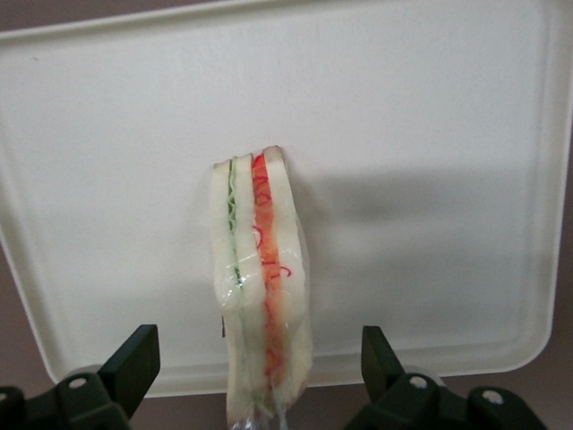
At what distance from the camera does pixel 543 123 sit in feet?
0.716

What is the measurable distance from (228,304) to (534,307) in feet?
0.737

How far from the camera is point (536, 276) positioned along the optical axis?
245 millimetres

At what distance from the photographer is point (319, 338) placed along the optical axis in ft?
0.871

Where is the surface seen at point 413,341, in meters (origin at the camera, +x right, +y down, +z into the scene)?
(0.095, 0.093, 0.264)

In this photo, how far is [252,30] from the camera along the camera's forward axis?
21.0 centimetres

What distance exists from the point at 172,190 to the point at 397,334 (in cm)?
19.6

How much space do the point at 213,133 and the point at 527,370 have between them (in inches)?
11.55

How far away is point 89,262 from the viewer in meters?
0.255

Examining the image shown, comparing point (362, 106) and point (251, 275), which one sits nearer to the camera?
point (251, 275)

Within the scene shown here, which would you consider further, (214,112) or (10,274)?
(10,274)

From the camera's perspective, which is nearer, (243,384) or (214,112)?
(243,384)

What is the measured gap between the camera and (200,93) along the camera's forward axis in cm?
22.1

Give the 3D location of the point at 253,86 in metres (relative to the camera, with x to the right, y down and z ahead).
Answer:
(-0.022, -0.084, 0.219)

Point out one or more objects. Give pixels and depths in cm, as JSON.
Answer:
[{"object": "cream tray", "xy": [430, 135], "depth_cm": 22.3}, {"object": "sandwich", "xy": [260, 268], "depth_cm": 17.8}]

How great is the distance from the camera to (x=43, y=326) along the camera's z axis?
26.9 centimetres

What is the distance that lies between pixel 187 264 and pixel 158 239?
0.027m

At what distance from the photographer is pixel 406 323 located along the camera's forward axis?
25.9cm
